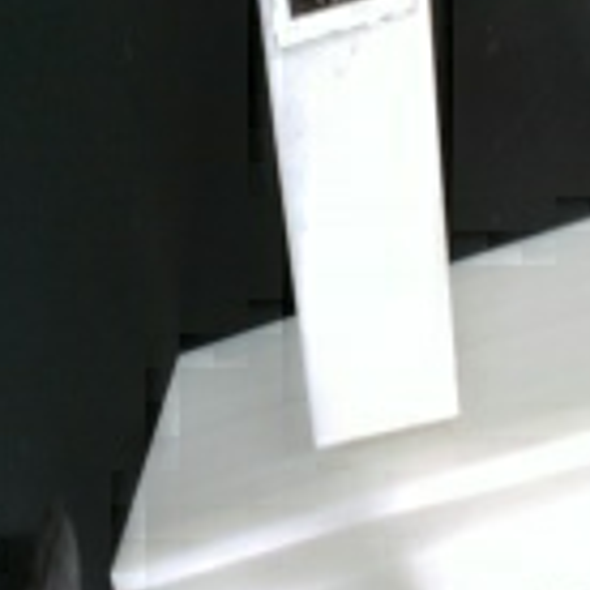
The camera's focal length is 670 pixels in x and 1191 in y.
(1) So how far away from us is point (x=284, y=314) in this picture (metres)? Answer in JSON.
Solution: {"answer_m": 0.201}
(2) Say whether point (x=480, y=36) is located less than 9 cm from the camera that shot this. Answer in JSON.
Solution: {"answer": false}
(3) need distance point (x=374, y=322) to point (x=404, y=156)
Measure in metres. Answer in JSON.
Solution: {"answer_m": 0.020}
